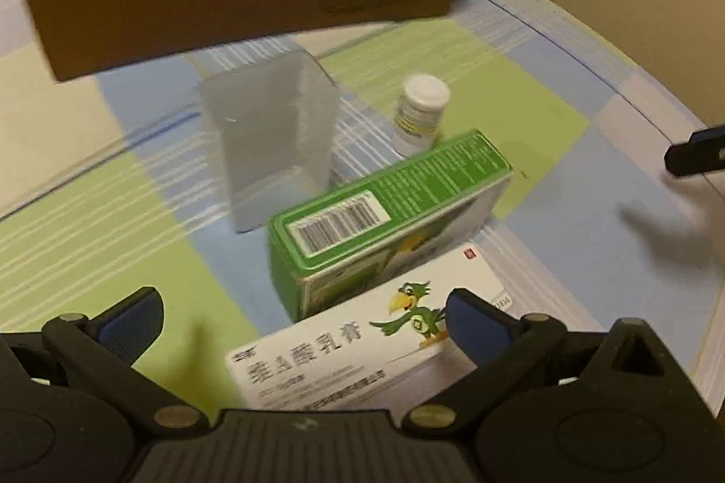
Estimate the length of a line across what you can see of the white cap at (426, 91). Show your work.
True size: about 2.7 cm
Edges: (404, 81), (447, 102)
Size in pixels = sqrt((447 - 404)^2 + (102 - 81)^2) = 48 px
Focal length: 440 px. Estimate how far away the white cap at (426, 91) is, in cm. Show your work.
Distance from the camera = focal length * true size / size in pixels = 440 * 2.7 / 48 = 24.8 cm
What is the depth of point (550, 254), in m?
0.23
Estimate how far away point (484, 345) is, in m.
0.11
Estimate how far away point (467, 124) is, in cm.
28.9
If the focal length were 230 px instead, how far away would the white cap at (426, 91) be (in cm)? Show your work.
Distance from the camera = focal length * true size / size in pixels = 230 * 2.7 / 48 = 12.9 cm
